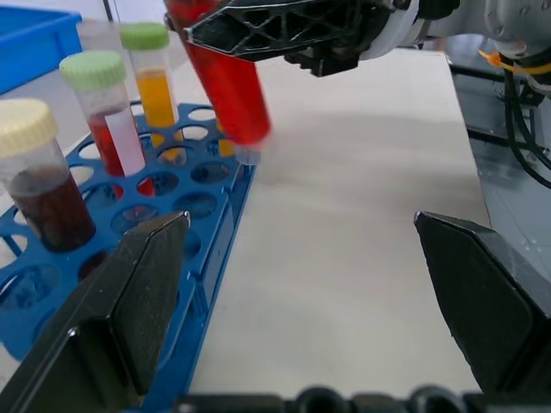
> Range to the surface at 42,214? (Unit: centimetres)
16 centimetres.
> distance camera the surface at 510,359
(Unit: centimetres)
6 centimetres.
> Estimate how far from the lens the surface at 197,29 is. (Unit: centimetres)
12 centimetres.
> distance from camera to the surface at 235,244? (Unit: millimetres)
249 millimetres.
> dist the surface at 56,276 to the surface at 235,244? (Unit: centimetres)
11 centimetres.
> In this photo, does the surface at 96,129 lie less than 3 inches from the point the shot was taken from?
No.
